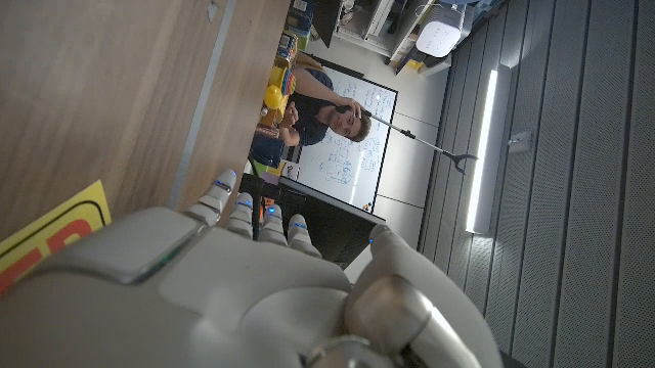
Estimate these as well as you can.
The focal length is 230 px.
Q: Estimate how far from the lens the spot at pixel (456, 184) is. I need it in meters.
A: About 2.00 m
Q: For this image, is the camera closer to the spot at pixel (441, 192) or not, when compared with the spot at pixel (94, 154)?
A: No
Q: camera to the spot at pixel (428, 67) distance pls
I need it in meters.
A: About 2.40 m
